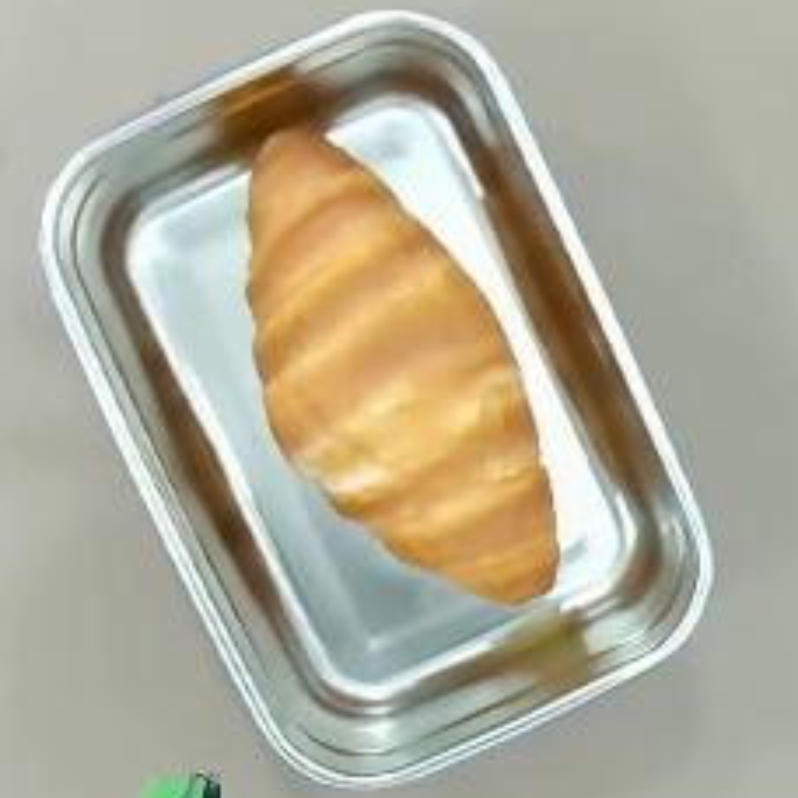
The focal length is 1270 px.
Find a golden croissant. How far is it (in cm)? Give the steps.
Pixel: (379, 348)
Edge pixels: (326, 141), (442, 574)
Apparent span = √((442 - 326)² + (574 - 141)²) = 448 px
Physical span ≈ 12.3 cm
Depth = focal length · physical span / apparent span = 1270 · 12.3 / 448 = 34.9 cm
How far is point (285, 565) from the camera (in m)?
0.370
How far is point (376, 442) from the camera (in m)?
0.329
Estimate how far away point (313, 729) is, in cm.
37.0
